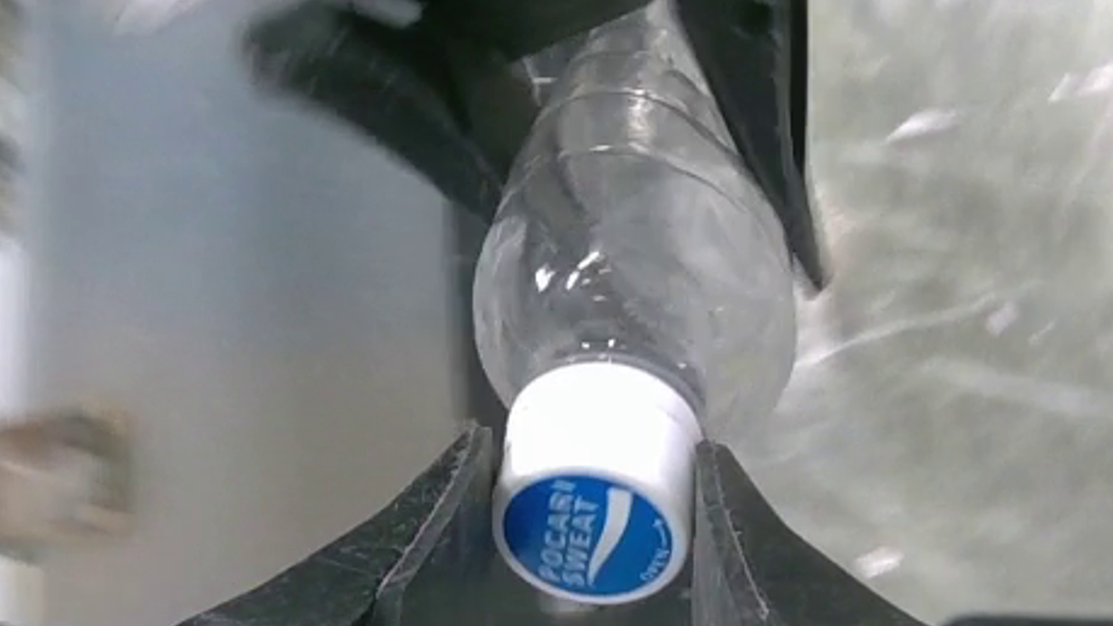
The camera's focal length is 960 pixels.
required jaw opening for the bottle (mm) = 59
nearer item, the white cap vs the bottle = white cap
